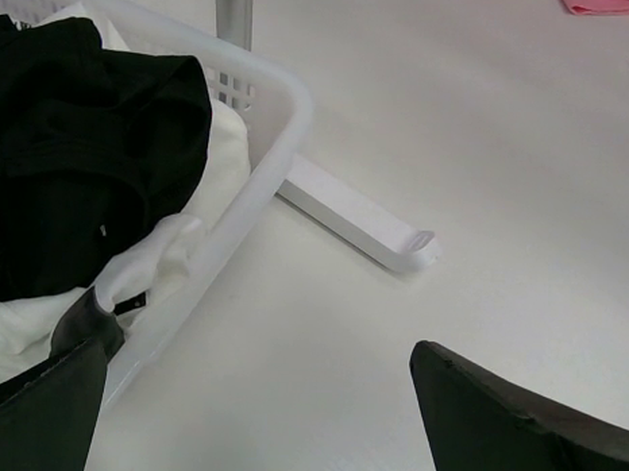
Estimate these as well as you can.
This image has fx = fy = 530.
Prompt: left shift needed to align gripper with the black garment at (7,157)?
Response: yes

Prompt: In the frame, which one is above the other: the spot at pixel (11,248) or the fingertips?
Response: the spot at pixel (11,248)

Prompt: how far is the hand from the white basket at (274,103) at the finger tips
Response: ~23.0 cm

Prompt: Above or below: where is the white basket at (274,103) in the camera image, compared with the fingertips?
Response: above

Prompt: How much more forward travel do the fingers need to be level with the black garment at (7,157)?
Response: ~10.8 cm

